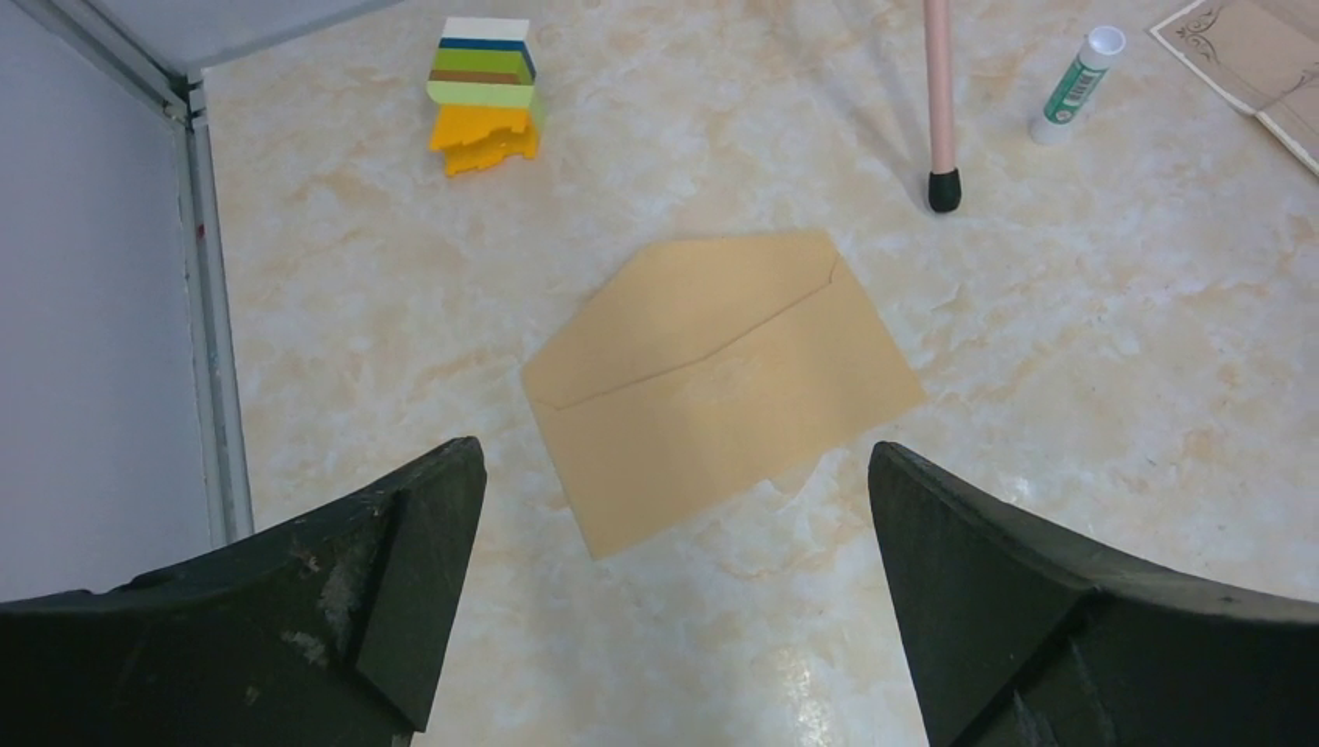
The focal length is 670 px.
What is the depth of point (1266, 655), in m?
0.049
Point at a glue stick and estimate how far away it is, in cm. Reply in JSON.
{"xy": [1106, 42], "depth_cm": 37.2}
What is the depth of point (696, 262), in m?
0.439
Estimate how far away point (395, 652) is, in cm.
10.5
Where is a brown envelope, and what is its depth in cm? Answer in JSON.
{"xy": [725, 366], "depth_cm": 41.7}
